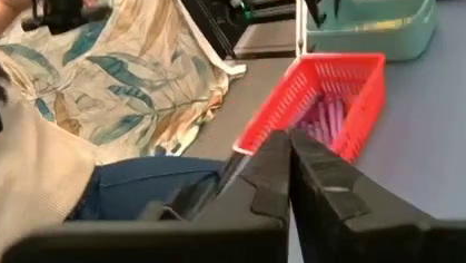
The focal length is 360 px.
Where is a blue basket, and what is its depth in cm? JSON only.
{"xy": [404, 23], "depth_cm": 37.9}
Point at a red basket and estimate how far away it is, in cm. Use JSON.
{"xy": [343, 75], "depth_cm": 41.0}
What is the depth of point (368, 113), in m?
0.359
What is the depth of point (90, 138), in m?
1.964
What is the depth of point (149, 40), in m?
1.944
